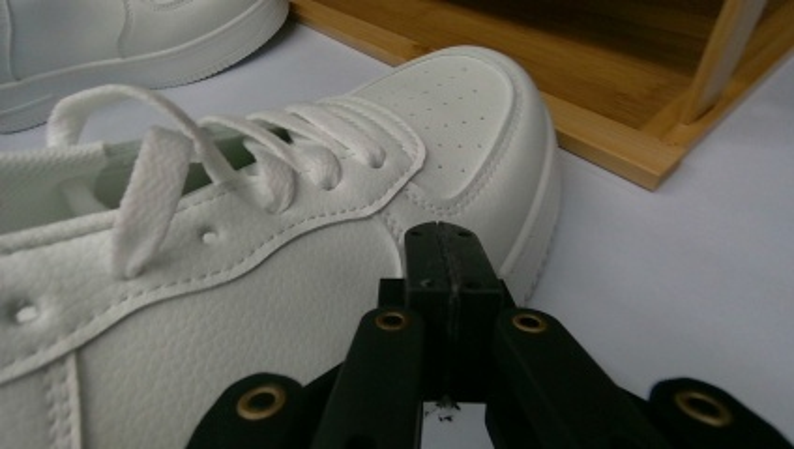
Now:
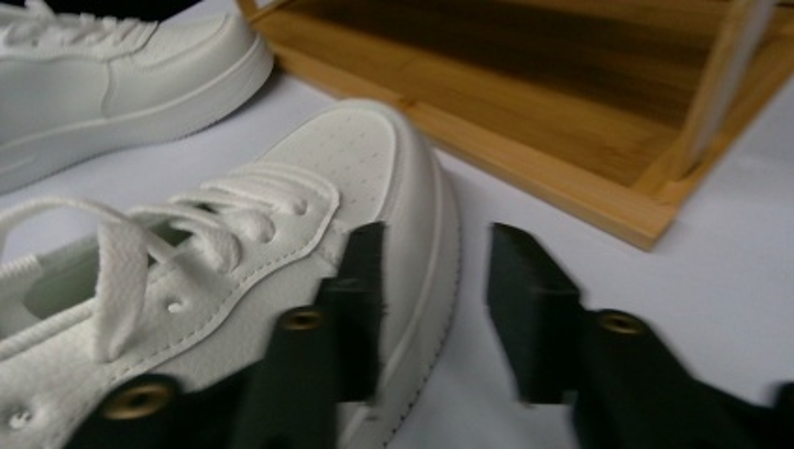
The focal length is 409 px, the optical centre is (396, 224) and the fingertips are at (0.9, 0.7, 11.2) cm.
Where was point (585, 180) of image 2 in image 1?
[595, 122]
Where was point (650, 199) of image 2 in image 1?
[659, 140]
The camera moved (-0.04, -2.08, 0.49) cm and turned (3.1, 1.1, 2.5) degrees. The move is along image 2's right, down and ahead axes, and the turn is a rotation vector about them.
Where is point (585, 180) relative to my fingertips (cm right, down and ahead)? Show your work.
In image 1: (595, 122)
Lens distortion: small
Corrected for the turn = (595, 122) rotated by (-3.1, -1.1, -2.5) degrees = (579, 138)
Parallax in y = 138 - 180 = -42 px
Pixels from centre = 138 - 224 = -86 px
Depth = (focal length * move down - pixels from centre * move ahead) / parallax = (409 * (-2.08) - (-86) * 0.49) / (-42) = (-850.72 - (-42.14)) / (-42) = -808.58 / (-42) = 19.3 cm
Right of the camera = (x - centre x) * depth / focal length = (585 - 396) * 19.3 / 409 = 8.9 cm
Down from the camera = (y - centre y) * depth / focal length = (180 - 224) * 19.3 / 409 = -2.1 cm
Offset = (right, down, depth) - fingertips = (8.9, -2.1, 19.3) - (0.9, 0.7, 11.2) = (8.0, -2.8, 8.1) cm
If I closed now, would that point be between the fingertips? no
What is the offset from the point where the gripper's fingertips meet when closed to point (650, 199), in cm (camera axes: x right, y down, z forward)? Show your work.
In image 1: (659, 140)
Lens distortion: small
Corrected for the turn = (659, 140) rotated by (-3.1, -1.1, -2.5) degrees = (642, 153)
Parallax in y = 153 - 199 = -46 px
Pixels from centre = 153 - 224 = -71 px
Depth = (focal length * move down - pixels from centre * move ahead) / parallax = (409 * (-2.08) - (-71) * 0.49) / (-46) = (-850.72 - (-34.79)) / (-46) = -815.93 / (-46) = 17.7 cm
Right of the camera = (x - centre x) * depth / focal length = (650 - 396) * 17.7 / 409 = 11.0 cm
Down from the camera = (y - centre y) * depth / focal length = (199 - 224) * 17.7 / 409 = -1.1 cm
Offset = (right, down, depth) - fingertips = (11.0, -1.1, 17.7) - (0.9, 0.7, 11.2) = (10.1, -1.8, 6.5) cm
If I closed now, would that point be between the fingertips? no
